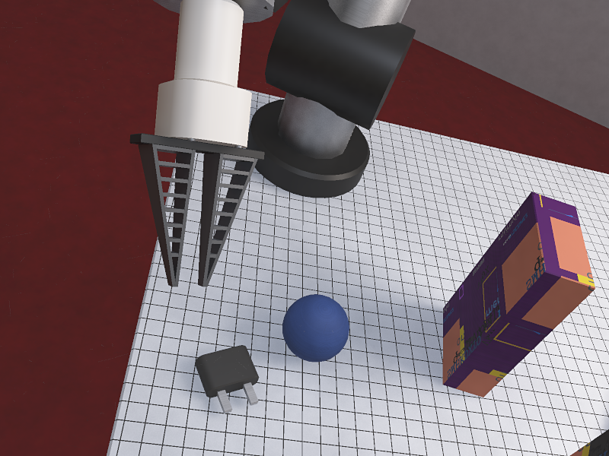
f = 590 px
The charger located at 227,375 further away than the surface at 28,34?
No

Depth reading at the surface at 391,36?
55.3 centimetres

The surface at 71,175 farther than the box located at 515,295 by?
129.7 centimetres

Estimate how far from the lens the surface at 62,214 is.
163.9 centimetres

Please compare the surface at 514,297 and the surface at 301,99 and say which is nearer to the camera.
The surface at 514,297

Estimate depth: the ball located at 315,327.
47.3 centimetres

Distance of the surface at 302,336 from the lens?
47.5 centimetres

